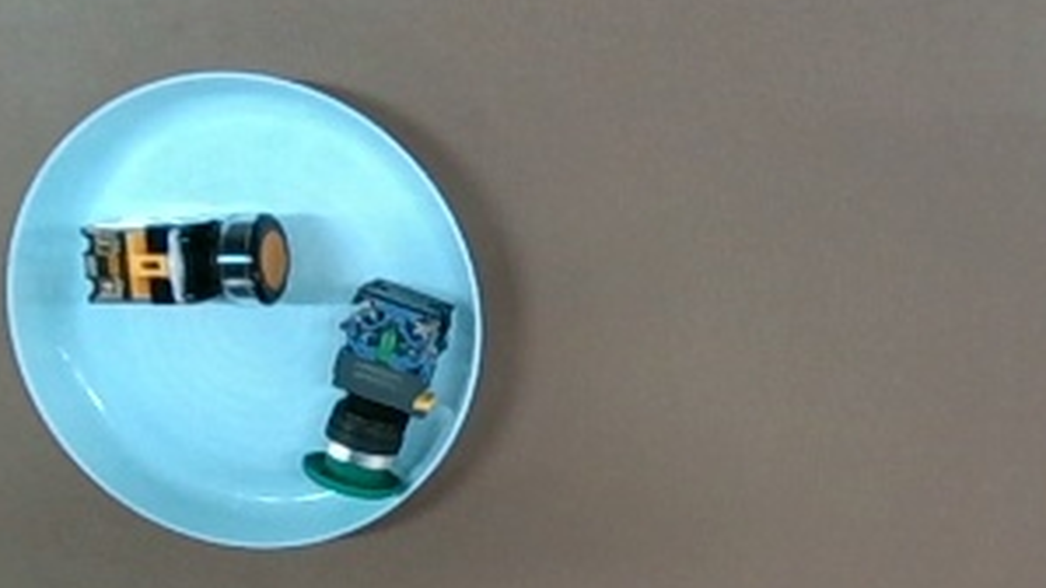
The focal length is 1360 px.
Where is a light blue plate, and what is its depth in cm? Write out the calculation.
Position in the image: (190, 411)
Edge pixels: (69, 136), (418, 485)
Size in pixels = sqrt((418 - 69)^2 + (485 - 136)^2) = 494 px
Real size: about 18.5 cm
Depth = focal length * real size / size in pixels = 1360 * 18.5 / 494 = 50.9 cm
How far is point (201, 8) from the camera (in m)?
0.51
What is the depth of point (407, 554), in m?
0.55
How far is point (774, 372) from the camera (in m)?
0.53
